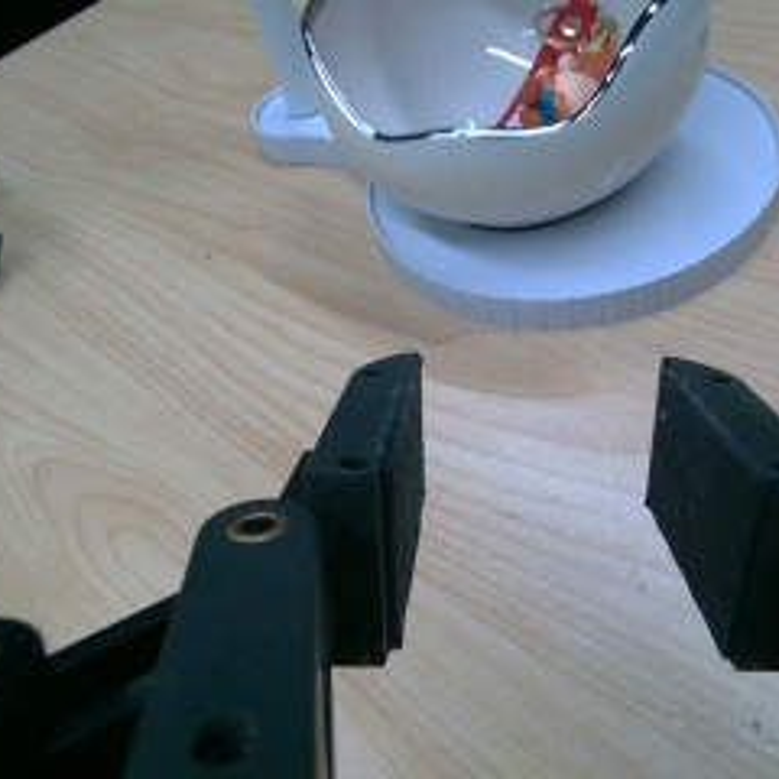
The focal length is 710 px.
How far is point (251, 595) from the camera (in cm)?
6.0
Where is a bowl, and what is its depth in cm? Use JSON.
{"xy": [504, 105], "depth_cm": 28.0}
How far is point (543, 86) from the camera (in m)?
0.269
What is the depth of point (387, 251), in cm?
27.4
